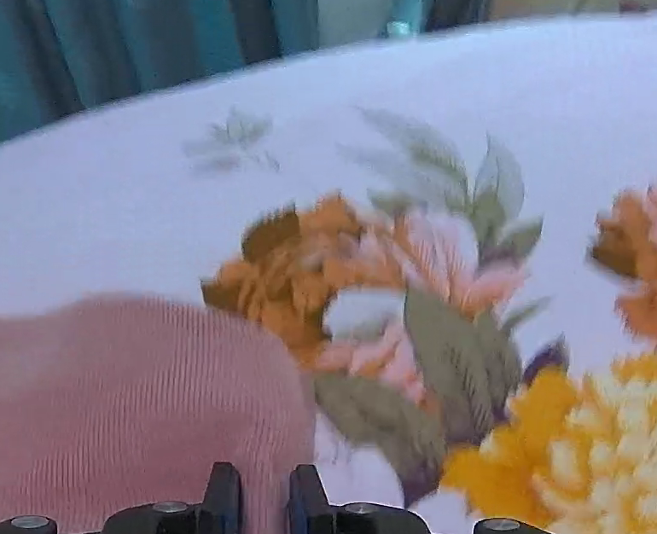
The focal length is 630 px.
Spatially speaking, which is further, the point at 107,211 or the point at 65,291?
the point at 107,211

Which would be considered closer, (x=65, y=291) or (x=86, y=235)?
(x=65, y=291)

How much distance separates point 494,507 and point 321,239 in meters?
0.144

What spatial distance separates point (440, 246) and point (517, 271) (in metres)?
0.035

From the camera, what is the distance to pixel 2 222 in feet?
1.100

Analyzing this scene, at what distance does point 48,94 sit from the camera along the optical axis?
1160 millimetres

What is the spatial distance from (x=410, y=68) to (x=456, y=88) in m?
0.041

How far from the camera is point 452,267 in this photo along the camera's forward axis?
250mm

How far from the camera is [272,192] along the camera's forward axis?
0.307 m

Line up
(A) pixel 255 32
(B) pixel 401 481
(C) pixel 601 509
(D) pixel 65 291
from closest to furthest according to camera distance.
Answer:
(C) pixel 601 509 < (B) pixel 401 481 < (D) pixel 65 291 < (A) pixel 255 32

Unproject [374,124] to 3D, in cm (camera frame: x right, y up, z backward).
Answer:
(2.6, 7.8, -34.1)

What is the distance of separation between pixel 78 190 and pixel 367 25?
39.55 inches

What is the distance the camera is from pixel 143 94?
3.951 feet

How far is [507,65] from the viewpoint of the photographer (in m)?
0.387

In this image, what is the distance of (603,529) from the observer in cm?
15.4

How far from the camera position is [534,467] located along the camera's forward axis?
0.175 meters

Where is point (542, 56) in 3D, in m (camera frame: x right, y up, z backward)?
(0.145, 0.142, -0.394)
